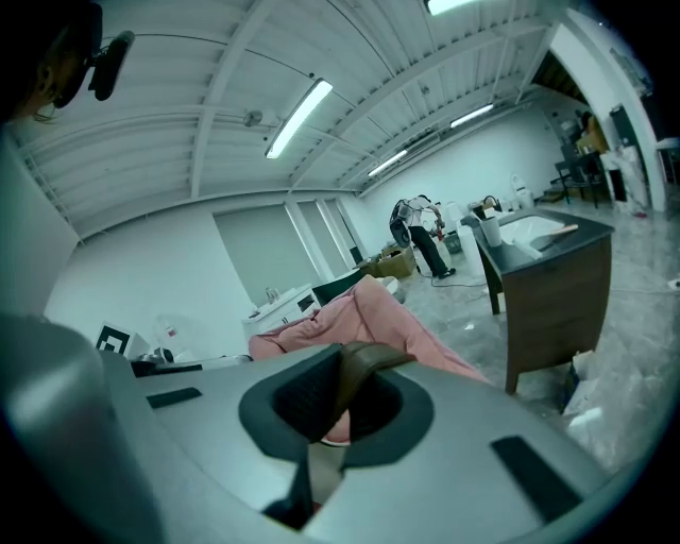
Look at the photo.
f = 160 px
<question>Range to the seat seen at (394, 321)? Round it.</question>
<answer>54 centimetres</answer>
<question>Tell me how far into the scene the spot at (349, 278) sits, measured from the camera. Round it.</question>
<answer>256 centimetres</answer>
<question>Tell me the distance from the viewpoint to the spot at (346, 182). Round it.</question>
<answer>402 centimetres</answer>
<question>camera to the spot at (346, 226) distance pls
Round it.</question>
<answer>442 centimetres</answer>
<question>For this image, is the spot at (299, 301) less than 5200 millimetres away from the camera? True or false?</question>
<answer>true</answer>
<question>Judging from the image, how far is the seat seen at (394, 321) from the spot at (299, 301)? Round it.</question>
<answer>187 centimetres</answer>
